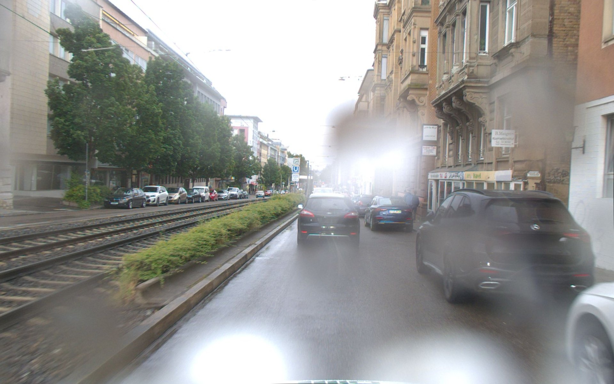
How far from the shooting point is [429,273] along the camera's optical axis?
959 cm

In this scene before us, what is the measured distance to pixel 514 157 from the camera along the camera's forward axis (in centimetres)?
1616

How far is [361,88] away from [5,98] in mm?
52810

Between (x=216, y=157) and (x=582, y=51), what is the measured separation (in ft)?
186

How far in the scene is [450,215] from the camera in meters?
8.28

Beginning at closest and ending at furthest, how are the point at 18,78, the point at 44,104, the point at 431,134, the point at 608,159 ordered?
the point at 608,159 < the point at 431,134 < the point at 18,78 < the point at 44,104

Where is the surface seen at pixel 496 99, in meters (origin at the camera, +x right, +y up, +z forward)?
(6.45, 2.97, 18.10)

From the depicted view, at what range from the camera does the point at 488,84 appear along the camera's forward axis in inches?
729

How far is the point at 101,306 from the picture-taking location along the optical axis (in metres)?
6.18

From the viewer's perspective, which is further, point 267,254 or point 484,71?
point 484,71

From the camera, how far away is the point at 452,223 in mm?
7711

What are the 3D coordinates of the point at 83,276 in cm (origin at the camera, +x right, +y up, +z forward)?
(-356, -130, 805)

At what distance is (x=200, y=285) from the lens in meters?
7.13

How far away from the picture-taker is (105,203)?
1470 inches

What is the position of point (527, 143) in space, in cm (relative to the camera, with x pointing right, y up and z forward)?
(639, 128, 1530)

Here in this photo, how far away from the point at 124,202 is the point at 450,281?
3198cm

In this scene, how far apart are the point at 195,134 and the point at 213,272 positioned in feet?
174

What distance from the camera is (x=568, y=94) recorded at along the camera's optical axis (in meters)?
15.2

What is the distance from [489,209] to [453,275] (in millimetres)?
1182

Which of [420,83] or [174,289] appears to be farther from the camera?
[420,83]

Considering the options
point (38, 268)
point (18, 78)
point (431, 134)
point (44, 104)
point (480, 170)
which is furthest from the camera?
point (44, 104)

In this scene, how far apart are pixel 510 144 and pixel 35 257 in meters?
13.2

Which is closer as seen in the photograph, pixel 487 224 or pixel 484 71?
pixel 487 224
